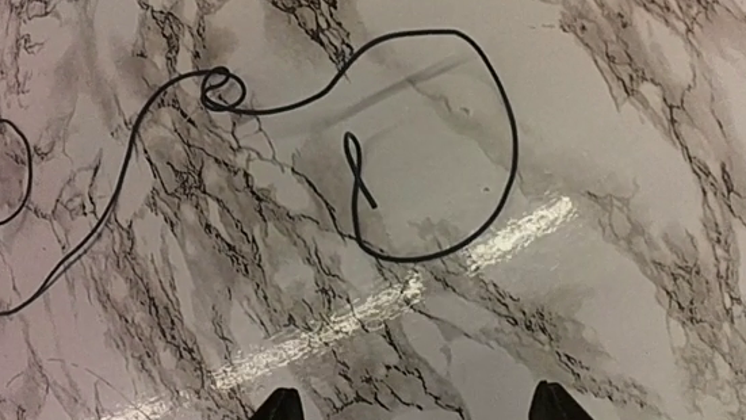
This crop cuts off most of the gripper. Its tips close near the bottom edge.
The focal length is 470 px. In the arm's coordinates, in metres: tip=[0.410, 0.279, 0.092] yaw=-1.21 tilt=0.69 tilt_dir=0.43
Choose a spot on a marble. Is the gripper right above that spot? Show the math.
Marble: pixel (664, 270)
Where the gripper would land: (429, 357)
Gap right in the image ~ 0.099 m
Gap up in the image ~ 0.029 m
Image right, in the arm's axes = (cos(yaw), sin(yaw)) = (cos(-1.21), sin(-1.21)) = (0.353, -0.936)
Image up, in the arm's axes = (-sin(yaw), cos(yaw)) = (0.936, 0.353)
Move = gap right * image right + gap up * image up = 0.099 * (0.353, -0.936) + 0.029 * (0.936, 0.353) = (0.062, -0.082) m
Target = tip + move = (0.410, 0.279) + (0.062, -0.082) = (0.472, 0.197) m
Distance to move = sqrt(0.062**2 + (-0.082)**2) = 0.103 m
Lined up (within 0.02 m)? 0.103 >= 0.02, so no
